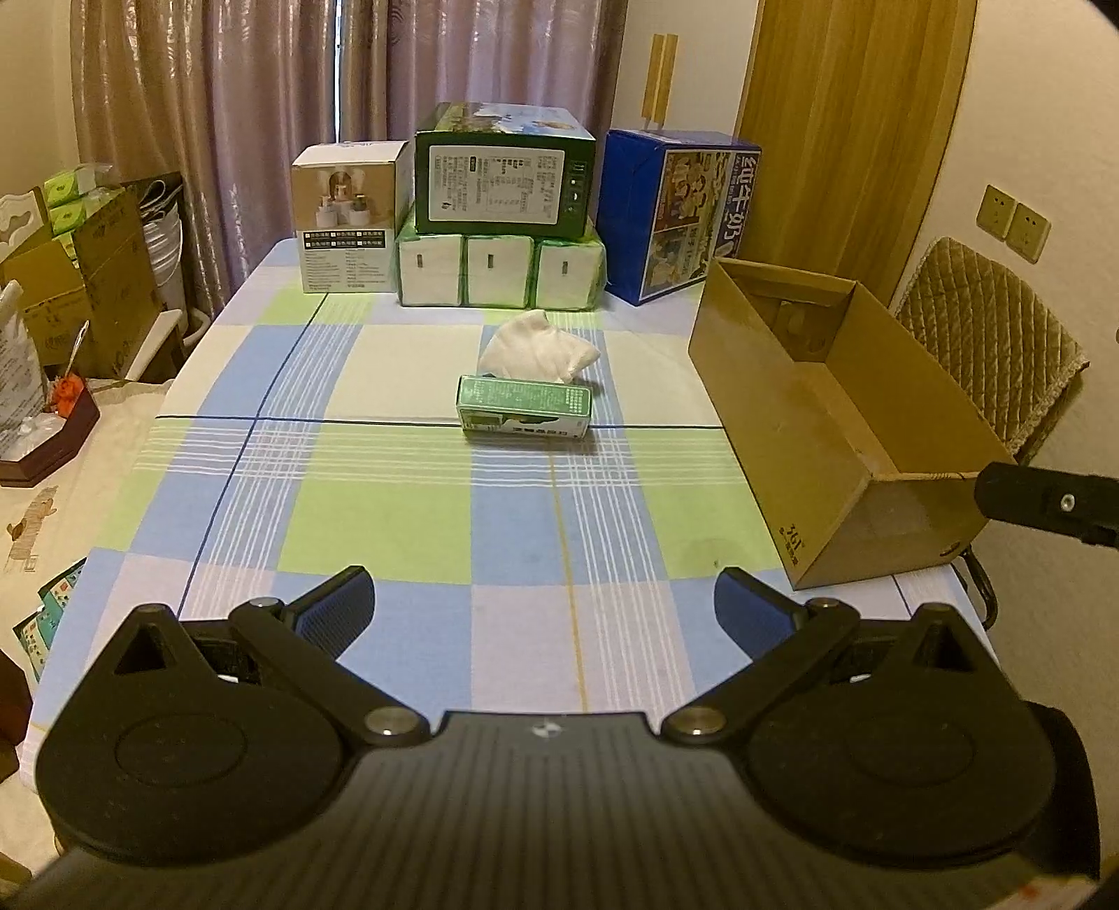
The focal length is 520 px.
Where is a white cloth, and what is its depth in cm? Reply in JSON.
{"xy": [526, 348], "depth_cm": 49.0}
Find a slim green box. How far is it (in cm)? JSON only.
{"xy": [495, 406], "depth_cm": 43.6}
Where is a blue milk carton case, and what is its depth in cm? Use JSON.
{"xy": [673, 197], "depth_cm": 59.9}
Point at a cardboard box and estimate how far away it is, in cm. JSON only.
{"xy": [767, 348], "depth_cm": 41.5}
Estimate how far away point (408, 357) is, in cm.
55.0
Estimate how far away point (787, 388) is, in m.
0.387
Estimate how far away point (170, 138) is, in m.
1.106
